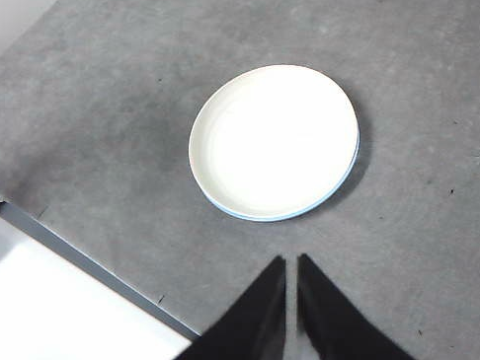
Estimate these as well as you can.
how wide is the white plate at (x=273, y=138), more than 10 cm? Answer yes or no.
yes
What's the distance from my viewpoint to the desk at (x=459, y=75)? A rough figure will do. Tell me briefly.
The camera is separated from the desk at (x=459, y=75) by 54 cm.
